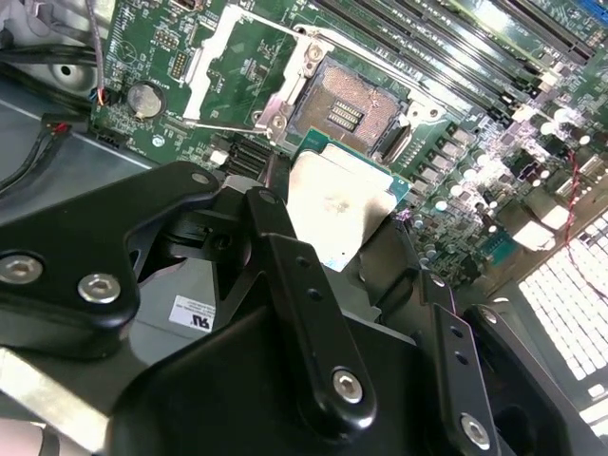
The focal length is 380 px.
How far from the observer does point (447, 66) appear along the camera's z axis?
0.216 meters

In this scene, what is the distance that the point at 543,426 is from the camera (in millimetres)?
85

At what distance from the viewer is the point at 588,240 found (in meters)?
0.233

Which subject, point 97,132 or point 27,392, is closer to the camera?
point 27,392

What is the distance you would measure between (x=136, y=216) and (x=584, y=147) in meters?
0.272

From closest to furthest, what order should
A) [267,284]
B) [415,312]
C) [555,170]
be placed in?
[267,284]
[415,312]
[555,170]

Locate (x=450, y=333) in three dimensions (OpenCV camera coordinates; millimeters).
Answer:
(36, 26, 90)

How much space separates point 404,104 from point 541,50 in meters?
0.080

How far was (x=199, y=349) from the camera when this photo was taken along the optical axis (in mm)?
64

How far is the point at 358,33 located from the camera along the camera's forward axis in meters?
0.207

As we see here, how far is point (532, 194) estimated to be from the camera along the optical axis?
260 mm

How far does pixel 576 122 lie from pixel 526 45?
0.063 metres

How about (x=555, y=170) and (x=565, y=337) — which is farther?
(x=555, y=170)

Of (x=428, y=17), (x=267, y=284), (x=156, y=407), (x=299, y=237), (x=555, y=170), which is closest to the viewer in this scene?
(x=156, y=407)

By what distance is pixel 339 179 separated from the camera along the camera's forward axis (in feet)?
0.460

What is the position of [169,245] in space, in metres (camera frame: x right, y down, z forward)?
(-0.035, 0.005, 0.099)

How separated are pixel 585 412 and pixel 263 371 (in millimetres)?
202

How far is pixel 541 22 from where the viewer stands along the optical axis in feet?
0.664

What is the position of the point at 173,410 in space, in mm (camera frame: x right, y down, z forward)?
(-18, 26, 53)

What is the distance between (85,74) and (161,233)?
8.00 inches

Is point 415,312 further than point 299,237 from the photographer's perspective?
No

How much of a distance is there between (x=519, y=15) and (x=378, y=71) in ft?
0.257

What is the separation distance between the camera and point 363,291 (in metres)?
0.280
